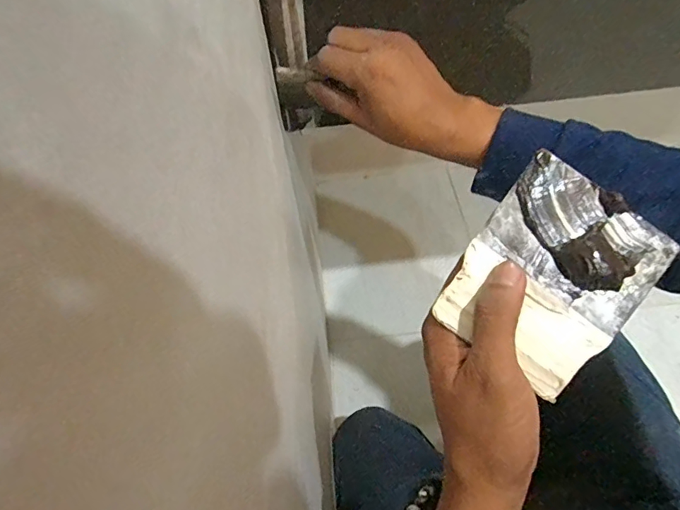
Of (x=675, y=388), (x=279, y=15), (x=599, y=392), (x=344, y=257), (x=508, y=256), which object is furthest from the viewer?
(x=344, y=257)

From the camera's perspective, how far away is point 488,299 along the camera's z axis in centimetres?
22.9

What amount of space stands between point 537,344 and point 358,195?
1079 millimetres

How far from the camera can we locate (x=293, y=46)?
1.396ft

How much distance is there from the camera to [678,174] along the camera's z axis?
0.33 metres

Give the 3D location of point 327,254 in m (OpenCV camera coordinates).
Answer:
(-0.032, -0.001, 1.154)

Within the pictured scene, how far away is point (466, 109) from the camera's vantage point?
1.249 ft

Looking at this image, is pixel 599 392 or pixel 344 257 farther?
pixel 344 257

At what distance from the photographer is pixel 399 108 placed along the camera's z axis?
36.2cm

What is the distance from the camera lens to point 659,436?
0.48 m

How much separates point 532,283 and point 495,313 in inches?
1.45

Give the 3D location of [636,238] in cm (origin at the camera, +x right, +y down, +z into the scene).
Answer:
(15.8, -0.9, 23.8)

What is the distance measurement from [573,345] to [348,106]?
260 millimetres

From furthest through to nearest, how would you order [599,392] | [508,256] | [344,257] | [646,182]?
[344,257], [599,392], [646,182], [508,256]

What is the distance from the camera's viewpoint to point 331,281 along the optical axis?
1.09 m

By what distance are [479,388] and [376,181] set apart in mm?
1101

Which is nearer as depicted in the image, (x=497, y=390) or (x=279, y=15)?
(x=497, y=390)

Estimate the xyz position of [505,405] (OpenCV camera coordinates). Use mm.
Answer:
(80, 73, 216)

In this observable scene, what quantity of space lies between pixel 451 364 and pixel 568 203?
107 mm

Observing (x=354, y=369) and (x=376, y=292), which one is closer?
(x=354, y=369)

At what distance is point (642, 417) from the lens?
48.5 cm

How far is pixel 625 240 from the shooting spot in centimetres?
23.8

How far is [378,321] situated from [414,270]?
153 millimetres
